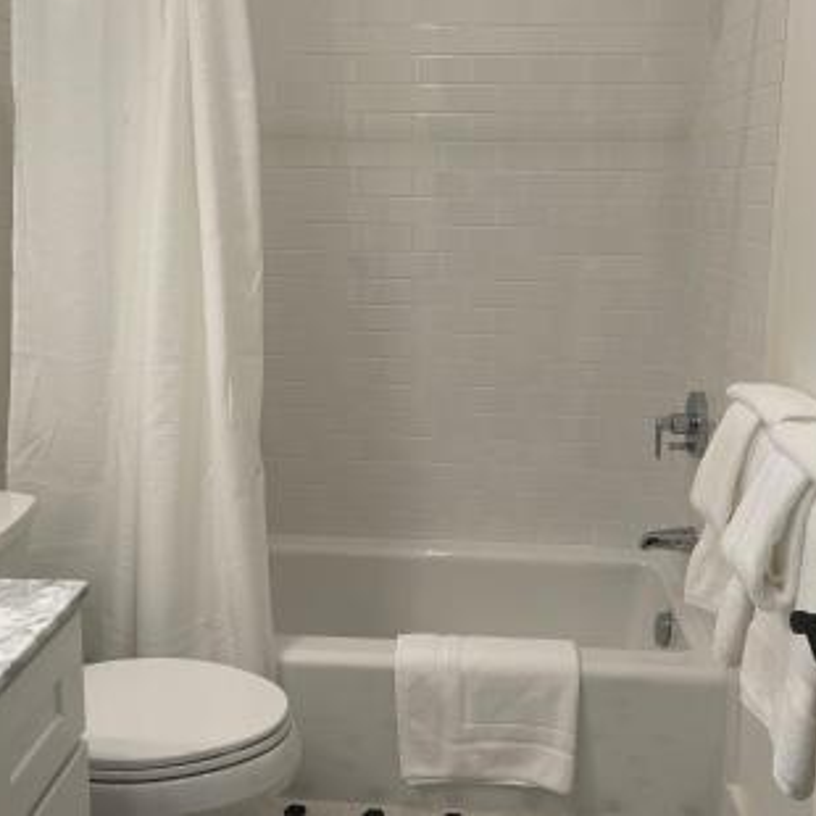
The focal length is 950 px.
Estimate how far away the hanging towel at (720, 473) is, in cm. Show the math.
Edges: (742, 404), (703, 524)
Physical size ~ 19.5 cm
Size in pixels = sqrt((742 - 703)**2 + (524 - 404)**2) = 126 px
Distance from the camera = focal length * physical size / size in pixels = 950 * 19.5 / 126 = 147.0 cm
